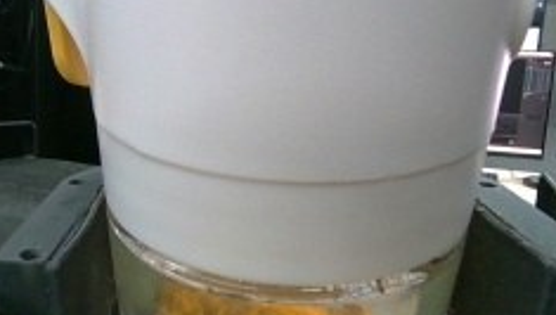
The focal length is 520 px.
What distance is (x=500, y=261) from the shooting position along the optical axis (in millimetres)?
85

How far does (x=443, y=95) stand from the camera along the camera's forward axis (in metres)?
0.062

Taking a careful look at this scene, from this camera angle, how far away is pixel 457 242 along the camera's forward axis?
7.8 centimetres

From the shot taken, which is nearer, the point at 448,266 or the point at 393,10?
the point at 393,10

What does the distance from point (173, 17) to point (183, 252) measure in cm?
3.0

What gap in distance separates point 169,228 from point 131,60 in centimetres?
2.2

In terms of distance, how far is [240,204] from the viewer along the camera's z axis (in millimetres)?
62

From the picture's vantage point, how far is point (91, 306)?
8.1 centimetres

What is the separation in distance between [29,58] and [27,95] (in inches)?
3.99

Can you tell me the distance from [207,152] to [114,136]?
0.052 ft

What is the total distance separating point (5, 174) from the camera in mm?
346

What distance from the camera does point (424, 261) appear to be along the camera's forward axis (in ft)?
0.239

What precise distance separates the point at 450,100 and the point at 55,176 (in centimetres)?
34.2

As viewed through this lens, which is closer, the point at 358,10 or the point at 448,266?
the point at 358,10

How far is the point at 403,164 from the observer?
0.208 ft

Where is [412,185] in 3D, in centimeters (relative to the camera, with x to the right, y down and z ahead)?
(1.7, 0.4, 6.6)

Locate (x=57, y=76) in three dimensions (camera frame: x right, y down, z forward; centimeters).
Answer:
(-61.3, -22.5, 137.9)

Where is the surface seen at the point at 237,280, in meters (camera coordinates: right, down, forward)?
(-0.005, 0.016, 0.066)

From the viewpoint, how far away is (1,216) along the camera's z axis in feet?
0.808
